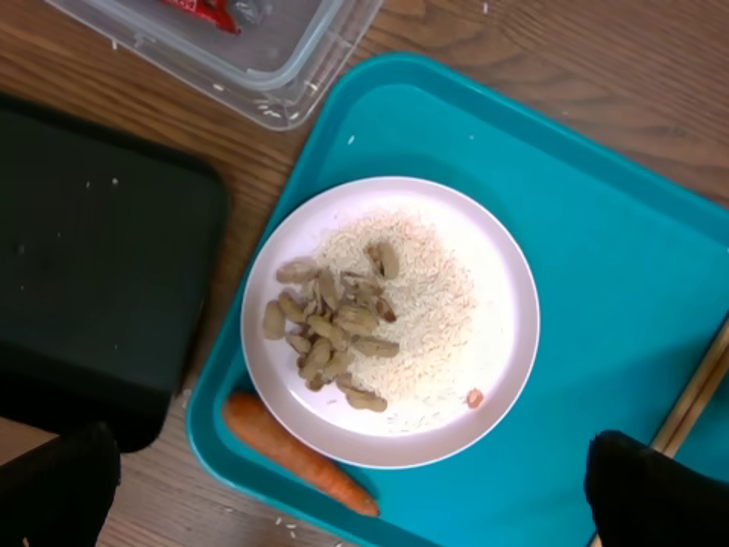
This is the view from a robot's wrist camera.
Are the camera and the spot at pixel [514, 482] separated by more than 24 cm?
Yes.

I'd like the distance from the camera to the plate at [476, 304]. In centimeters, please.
32.1 cm.

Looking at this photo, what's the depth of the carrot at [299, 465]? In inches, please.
12.4 in.

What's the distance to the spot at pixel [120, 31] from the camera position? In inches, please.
11.9 in.

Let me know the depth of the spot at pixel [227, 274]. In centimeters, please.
32.3 cm.

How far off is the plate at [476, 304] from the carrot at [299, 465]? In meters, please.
0.154 m.

